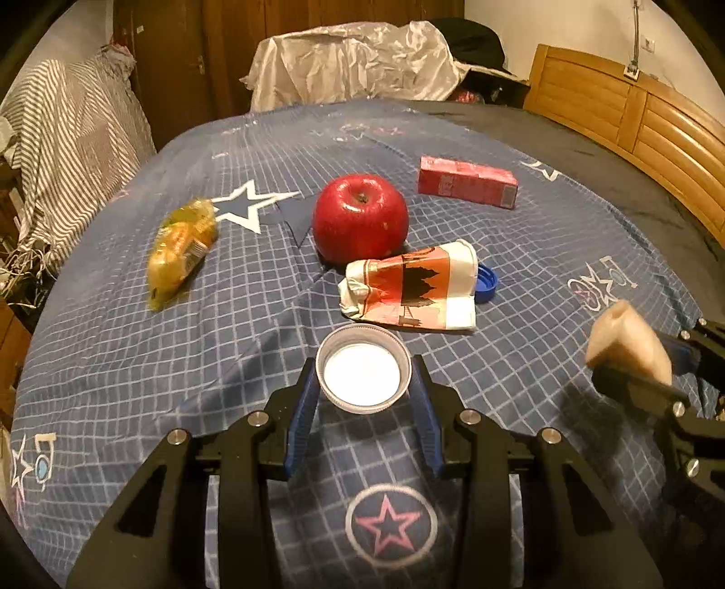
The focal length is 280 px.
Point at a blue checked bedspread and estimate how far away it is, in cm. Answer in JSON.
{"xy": [136, 345], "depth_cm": 15.2}
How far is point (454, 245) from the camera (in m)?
0.170
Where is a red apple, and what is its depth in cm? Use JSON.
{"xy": [360, 218], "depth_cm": 18.5}
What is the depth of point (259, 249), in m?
0.223
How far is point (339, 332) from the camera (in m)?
0.122
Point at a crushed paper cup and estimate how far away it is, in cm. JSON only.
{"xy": [408, 290], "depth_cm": 16.8}
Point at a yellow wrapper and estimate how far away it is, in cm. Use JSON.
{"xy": [181, 247], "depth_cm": 18.3}
